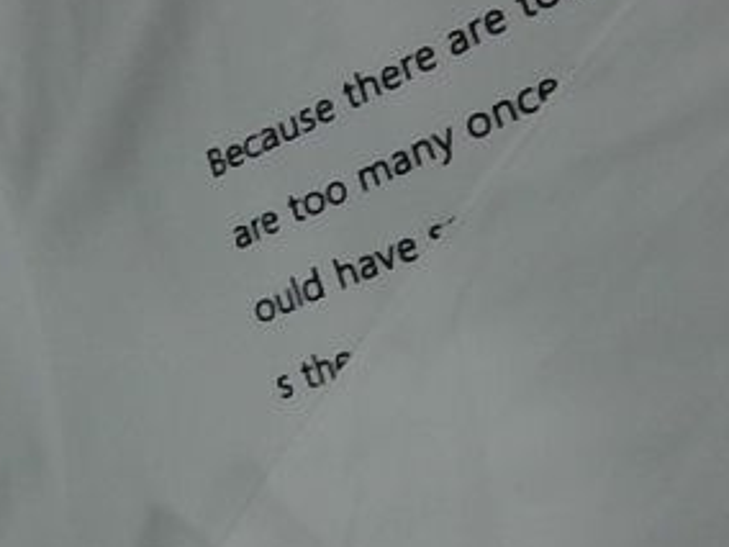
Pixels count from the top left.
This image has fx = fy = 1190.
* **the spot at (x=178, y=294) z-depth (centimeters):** 36.2
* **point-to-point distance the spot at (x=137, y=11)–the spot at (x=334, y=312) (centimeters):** 11.3
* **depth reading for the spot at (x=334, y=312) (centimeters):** 33.8
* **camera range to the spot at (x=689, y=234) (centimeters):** 29.3
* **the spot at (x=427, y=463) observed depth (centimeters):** 32.9
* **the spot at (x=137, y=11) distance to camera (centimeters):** 35.9
